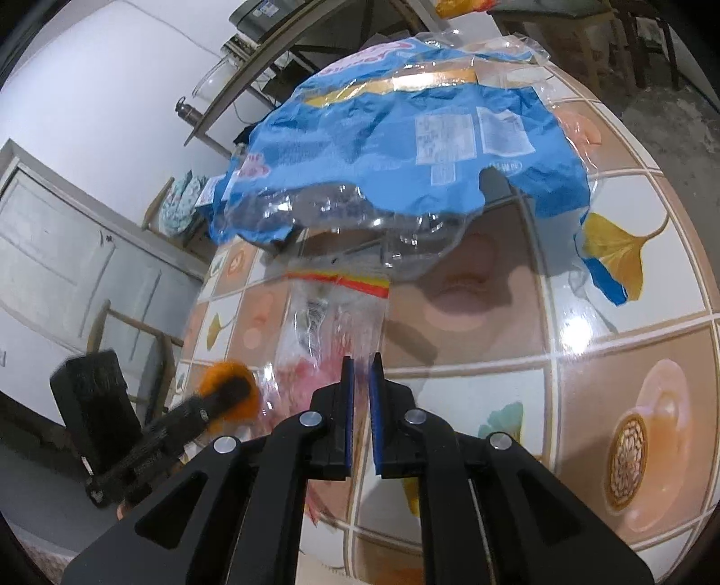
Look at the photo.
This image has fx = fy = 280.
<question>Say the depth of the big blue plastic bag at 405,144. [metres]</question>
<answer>0.121 m</answer>
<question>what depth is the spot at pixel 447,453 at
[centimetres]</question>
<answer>6.3 cm</answer>
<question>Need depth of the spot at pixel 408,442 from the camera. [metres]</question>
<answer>0.073 m</answer>
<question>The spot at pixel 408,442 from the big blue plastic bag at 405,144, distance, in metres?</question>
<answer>0.127 m</answer>
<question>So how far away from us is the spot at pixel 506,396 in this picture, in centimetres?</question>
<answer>10.7 cm</answer>
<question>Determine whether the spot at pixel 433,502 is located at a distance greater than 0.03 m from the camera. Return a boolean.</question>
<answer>True</answer>
